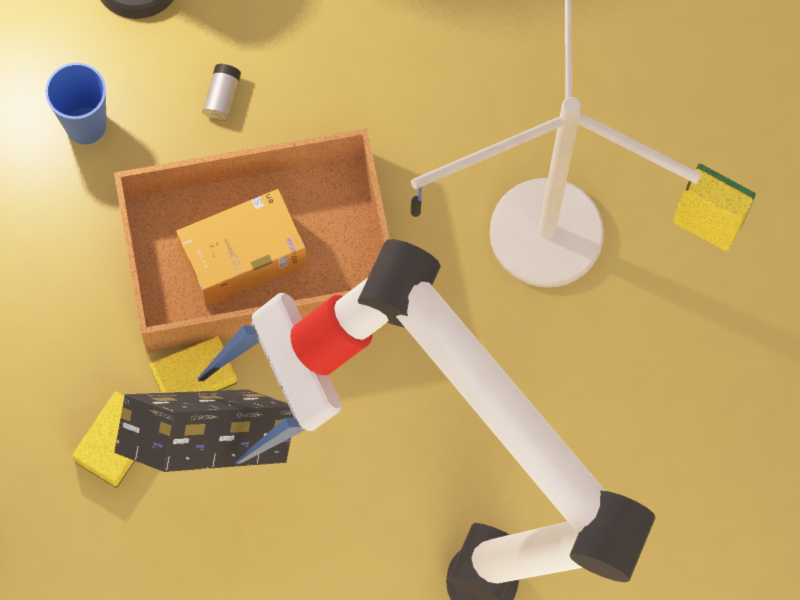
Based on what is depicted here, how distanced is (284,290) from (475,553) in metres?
0.432

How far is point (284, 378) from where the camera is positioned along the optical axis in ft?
8.437

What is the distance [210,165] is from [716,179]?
63.4 centimetres

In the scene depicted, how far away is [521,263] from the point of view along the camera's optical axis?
2.942 m

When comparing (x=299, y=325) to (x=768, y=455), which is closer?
(x=299, y=325)

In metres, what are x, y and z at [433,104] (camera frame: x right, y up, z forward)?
(0.041, 0.236, 3.017)

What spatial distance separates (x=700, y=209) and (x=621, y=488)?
39.6cm

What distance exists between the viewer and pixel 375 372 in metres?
2.913

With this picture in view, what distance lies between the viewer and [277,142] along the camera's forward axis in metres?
3.000

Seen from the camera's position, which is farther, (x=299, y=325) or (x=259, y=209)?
(x=259, y=209)

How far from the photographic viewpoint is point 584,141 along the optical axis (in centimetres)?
300.5

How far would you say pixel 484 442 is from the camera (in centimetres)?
288.9

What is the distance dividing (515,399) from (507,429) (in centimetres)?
3.1

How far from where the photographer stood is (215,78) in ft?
9.818

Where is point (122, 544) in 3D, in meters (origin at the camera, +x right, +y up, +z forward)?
(-0.317, -0.279, 2.848)

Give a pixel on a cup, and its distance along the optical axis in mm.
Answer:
(78, 101), 2991 mm

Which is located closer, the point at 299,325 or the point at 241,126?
the point at 299,325

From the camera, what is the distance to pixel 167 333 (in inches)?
112.73
